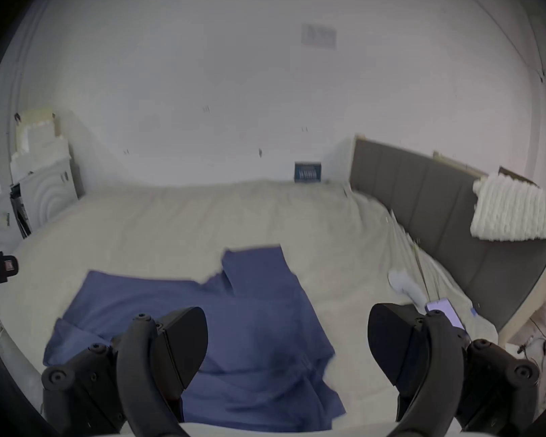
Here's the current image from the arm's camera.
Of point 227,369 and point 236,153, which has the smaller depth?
point 227,369
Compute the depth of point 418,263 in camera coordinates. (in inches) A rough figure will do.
18
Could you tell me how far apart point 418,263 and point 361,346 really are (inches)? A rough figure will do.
13
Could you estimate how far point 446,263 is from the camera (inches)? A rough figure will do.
15
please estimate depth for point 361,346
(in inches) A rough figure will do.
12
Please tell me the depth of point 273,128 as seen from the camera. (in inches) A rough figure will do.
43
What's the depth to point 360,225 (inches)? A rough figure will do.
26
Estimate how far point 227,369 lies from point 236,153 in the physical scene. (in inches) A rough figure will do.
44
